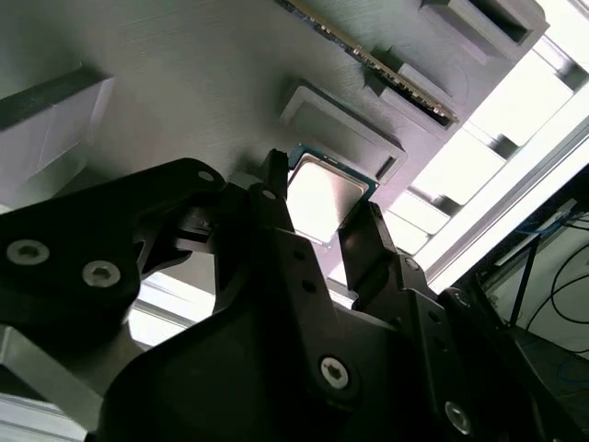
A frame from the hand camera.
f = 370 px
Tell me: the grey holder block at (347,128) or the point at (452,295), which is nearer the camera? -> In the comparison between the grey holder block at (347,128) and the point at (452,295), the closer to the camera is the point at (452,295).
Estimate depth: the cpu at (322,192). Use inches. -> In this image, the depth of the cpu at (322,192) is roughly 5.7 inches.
From the camera, how far is the point at (571,278), in inches? -> Looking through the camera, the point at (571,278) is about 45.8 inches away.
Who's closer to the camera, the point at (337,150) or the point at (546,177)? -> Comparing the point at (337,150) and the point at (546,177), the smaller distance from the camera belongs to the point at (337,150).
